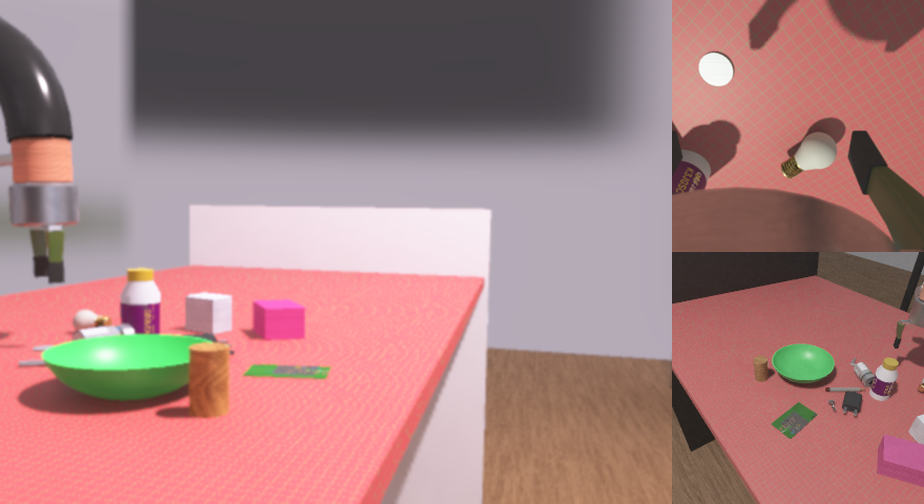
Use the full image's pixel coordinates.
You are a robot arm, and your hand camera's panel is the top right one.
From the look of it, the bulb is 0.189 m from the camera.
The gap between the jaw tips and the coin is about 0.088 m.
For alignment with the bulb, the direction of travel is right.
